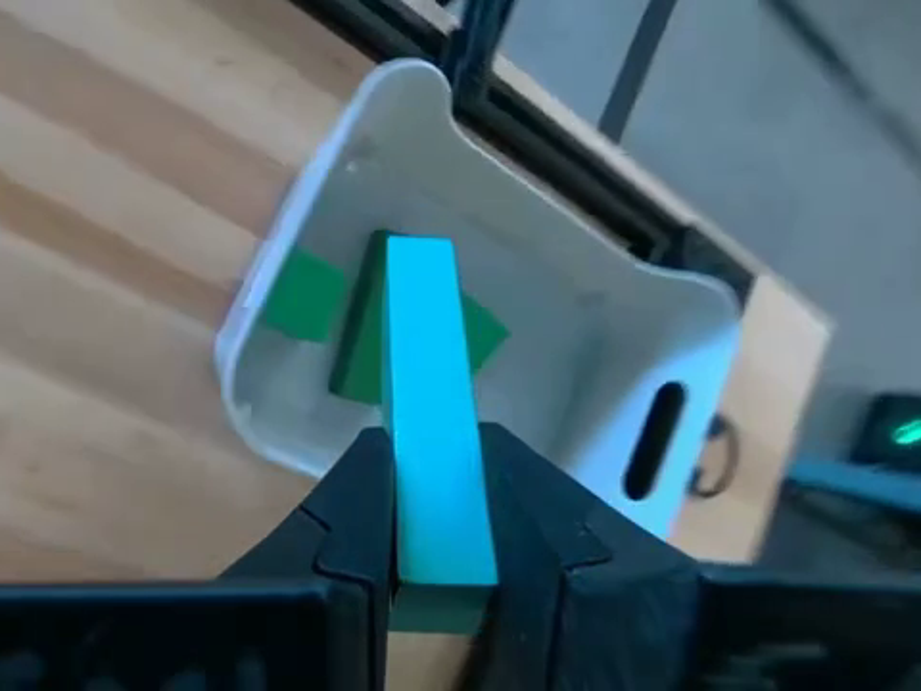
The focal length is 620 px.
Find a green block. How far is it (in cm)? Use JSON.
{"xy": [306, 298], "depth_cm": 24.9}
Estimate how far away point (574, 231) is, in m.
0.274
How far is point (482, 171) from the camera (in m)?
0.259
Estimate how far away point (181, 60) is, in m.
0.255
